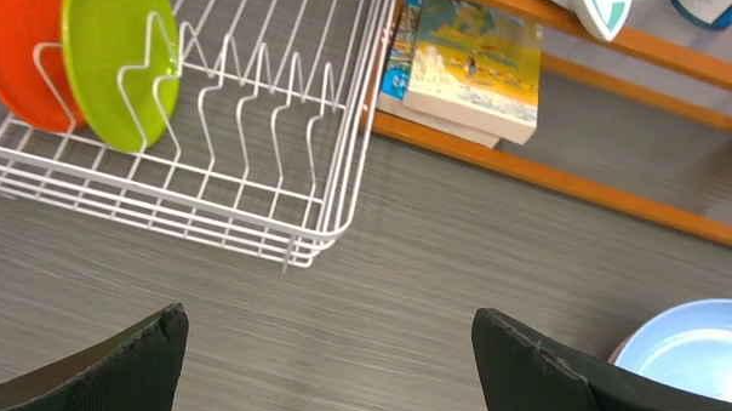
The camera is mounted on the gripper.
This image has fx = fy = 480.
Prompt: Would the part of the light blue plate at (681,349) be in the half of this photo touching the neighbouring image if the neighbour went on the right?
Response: yes

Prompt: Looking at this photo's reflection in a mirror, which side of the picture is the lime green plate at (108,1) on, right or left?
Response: right

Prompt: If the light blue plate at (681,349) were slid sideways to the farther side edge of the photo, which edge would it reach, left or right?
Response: left

